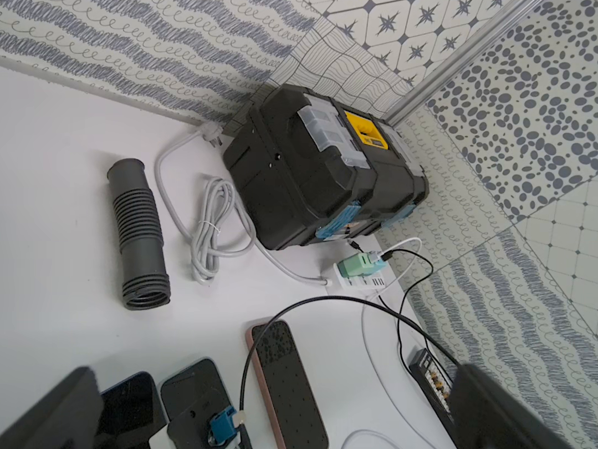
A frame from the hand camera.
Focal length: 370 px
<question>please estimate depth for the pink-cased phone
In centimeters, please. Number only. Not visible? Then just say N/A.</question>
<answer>43.9</answer>
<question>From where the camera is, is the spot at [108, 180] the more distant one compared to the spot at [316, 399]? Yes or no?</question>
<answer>No.</answer>
